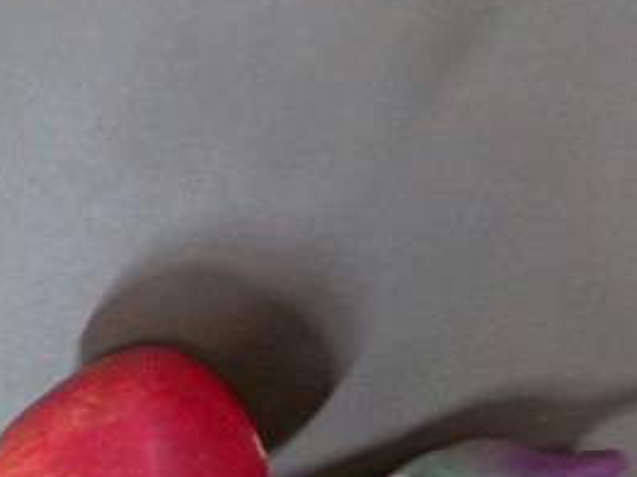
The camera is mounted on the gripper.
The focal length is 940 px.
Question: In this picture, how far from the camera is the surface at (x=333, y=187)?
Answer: 0.258 metres

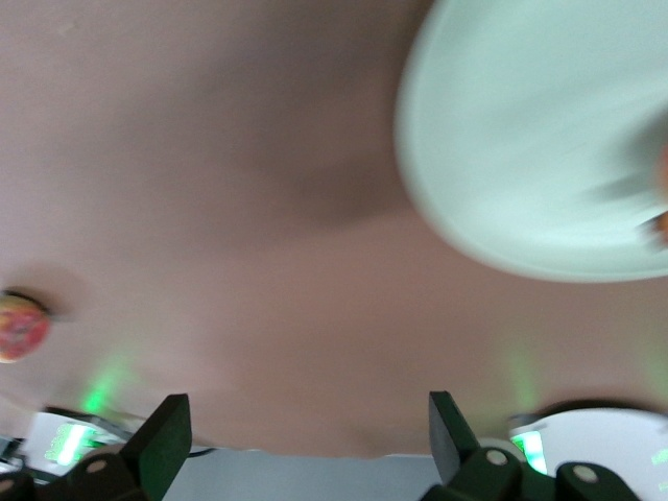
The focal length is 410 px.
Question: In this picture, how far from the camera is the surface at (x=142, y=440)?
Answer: 0.116 metres

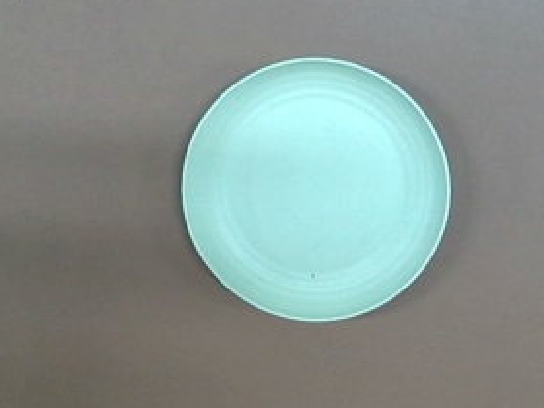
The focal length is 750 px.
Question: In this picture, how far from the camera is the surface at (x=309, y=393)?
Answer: 0.695 metres

